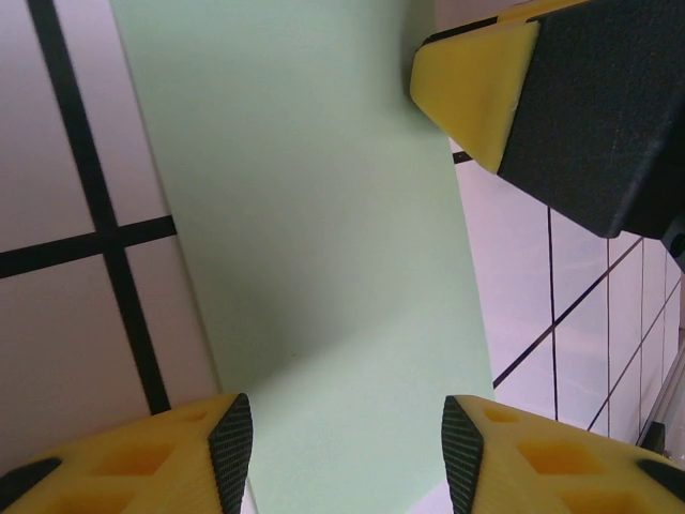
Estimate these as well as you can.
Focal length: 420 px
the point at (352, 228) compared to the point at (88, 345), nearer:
The point at (88, 345).
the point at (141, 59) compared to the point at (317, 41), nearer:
The point at (141, 59).
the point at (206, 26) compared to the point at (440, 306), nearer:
The point at (206, 26).
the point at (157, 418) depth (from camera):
8 cm.
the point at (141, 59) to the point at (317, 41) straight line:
5 cm.
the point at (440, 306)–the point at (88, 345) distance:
11 cm.
